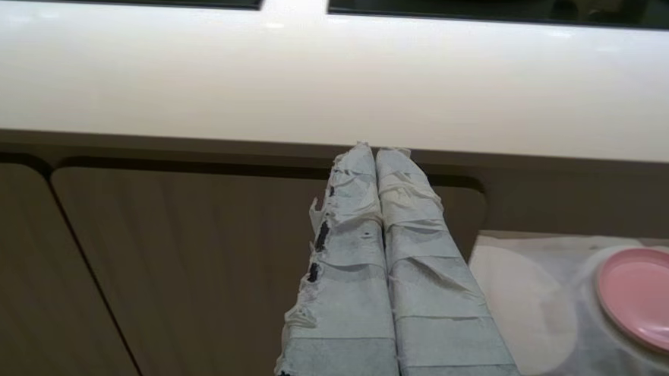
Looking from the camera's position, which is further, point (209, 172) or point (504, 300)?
point (504, 300)

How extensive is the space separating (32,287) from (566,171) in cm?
58.3

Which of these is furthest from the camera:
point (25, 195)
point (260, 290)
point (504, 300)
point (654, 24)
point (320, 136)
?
point (504, 300)

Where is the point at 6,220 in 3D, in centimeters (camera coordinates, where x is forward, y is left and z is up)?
(49.4, 33.1, -3.3)

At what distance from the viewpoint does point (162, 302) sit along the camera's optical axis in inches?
22.43

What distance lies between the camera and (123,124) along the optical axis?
43.0 centimetres

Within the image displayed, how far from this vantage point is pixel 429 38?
577 millimetres

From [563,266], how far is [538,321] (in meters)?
0.12

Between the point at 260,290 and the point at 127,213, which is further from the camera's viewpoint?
the point at 260,290

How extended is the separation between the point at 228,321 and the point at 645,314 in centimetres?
66.1

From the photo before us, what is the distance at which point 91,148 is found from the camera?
1.468 ft

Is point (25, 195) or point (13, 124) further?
point (25, 195)

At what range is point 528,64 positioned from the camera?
536 millimetres

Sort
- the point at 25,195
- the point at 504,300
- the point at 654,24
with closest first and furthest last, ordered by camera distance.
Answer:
the point at 25,195 → the point at 654,24 → the point at 504,300

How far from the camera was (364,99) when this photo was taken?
0.47 m

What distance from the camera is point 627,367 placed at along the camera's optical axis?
73.7 centimetres

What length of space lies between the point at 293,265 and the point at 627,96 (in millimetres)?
379

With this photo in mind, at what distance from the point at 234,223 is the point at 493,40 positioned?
1.196ft

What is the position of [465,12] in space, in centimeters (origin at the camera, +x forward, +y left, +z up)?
(63.7, -16.9, 22.6)

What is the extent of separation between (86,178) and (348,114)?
0.25m

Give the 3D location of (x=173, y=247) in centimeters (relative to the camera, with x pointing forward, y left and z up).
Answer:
(50.6, 16.5, -6.1)

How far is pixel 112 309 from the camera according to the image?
585mm

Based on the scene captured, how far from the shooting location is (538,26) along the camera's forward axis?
61.1cm
